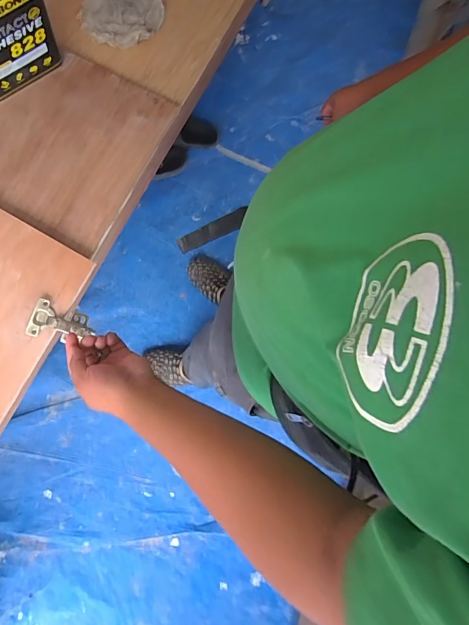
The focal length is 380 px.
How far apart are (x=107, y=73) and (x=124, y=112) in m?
0.098

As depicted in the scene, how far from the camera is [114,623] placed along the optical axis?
1.260m

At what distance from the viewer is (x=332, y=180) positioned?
279 mm

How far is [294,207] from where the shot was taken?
30.7 centimetres

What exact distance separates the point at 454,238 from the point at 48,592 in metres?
1.409

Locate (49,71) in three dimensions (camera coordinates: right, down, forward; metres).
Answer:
(-0.362, -0.476, 0.600)

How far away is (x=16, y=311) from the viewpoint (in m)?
0.598

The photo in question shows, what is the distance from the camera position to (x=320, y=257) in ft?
0.910

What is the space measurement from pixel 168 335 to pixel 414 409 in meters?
1.127

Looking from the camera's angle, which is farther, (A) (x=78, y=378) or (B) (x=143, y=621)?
(B) (x=143, y=621)

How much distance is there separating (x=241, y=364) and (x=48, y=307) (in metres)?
0.322

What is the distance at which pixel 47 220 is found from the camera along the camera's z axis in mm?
616

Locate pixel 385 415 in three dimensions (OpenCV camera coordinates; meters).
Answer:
(0.068, 0.042, 0.231)

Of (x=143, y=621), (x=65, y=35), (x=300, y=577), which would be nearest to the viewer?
(x=300, y=577)

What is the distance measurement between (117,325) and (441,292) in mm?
1162

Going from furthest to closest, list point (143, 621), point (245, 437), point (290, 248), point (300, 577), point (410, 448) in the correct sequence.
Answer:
point (143, 621) → point (245, 437) → point (300, 577) → point (290, 248) → point (410, 448)

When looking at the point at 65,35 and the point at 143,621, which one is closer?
the point at 65,35

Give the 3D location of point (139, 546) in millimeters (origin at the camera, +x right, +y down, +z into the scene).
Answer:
(-300, 622, 1271)

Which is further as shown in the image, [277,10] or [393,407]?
[277,10]

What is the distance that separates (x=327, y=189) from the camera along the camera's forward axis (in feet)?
0.921

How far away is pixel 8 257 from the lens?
0.589 m

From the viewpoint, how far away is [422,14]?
1.467m

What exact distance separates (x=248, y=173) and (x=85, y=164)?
0.826 m
